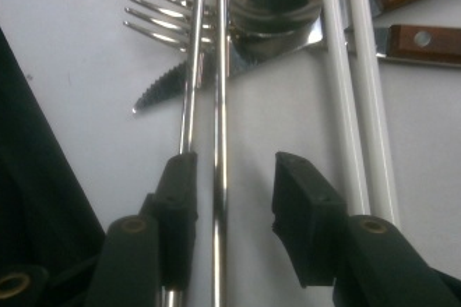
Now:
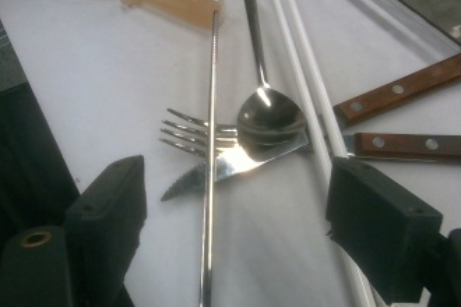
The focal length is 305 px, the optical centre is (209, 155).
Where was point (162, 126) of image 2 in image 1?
[130, 5]
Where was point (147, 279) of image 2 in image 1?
[113, 196]
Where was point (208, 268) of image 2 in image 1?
hidden
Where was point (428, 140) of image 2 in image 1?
out of view
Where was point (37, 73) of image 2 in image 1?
out of view
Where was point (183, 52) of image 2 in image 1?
out of view
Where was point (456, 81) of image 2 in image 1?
out of view
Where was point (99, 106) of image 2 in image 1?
out of view
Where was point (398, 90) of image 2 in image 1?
out of view
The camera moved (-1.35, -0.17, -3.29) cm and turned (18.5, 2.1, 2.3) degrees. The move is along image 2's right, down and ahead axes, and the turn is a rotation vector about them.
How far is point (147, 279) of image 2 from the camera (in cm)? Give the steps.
In image 1: (113, 196)
Lens distortion: small
With the camera's turn undone = (113, 196) rotated by (-18.5, -2.1, -2.3) degrees = (93, 311)
Shift in x = 93 − 147 = -54 px
Pixels from centre = 93 − 209 = -116 px
Depth = (focal length × move right − pixels from centre × move ahead) ÷ shift = (305 × (-1.35) − (-116) × (-3.29)) ÷ (-54) = (-411.75 − 381.64) ÷ (-54) = -793.39 ÷ (-54) = 14.7 cm
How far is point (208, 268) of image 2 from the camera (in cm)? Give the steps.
In image 1: hidden, so can't triangulate
Depth by eye ≈ 15.0 cm
